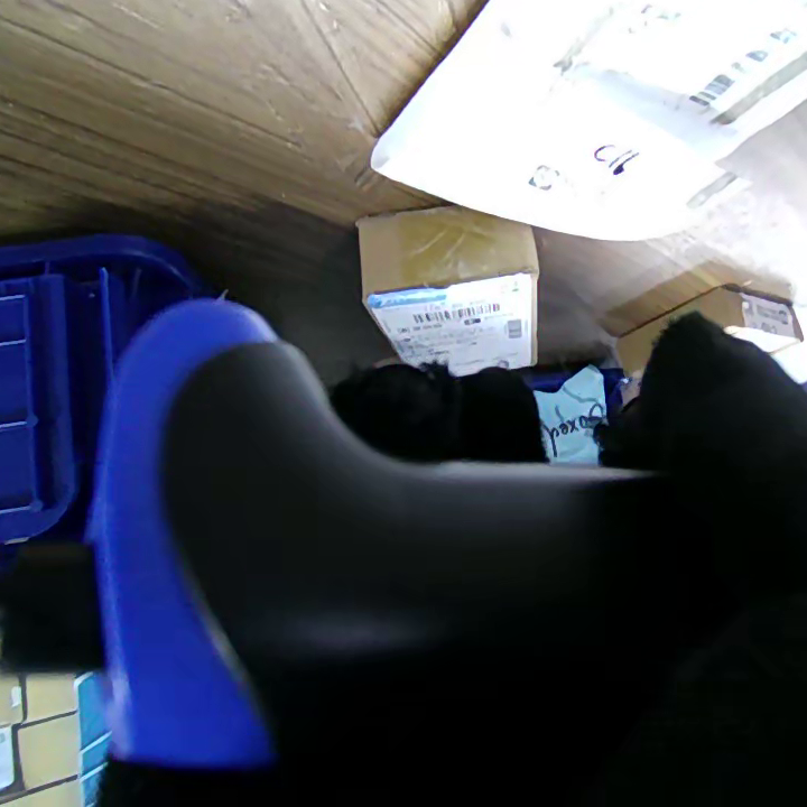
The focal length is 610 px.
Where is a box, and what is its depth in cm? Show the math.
Location: (448, 256)
Edges: (365, 297), (536, 285)
Size in pixels = sqrt((536 - 365)**2 + (297 - 285)**2) = 171 px
Physical size ~ 7.9 cm
Depth = focal length * physical size / size in pixels = 610 * 7.9 / 171 = 28.2 cm
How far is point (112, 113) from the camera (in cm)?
20.6
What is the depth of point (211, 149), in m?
0.229
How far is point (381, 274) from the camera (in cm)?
27.7
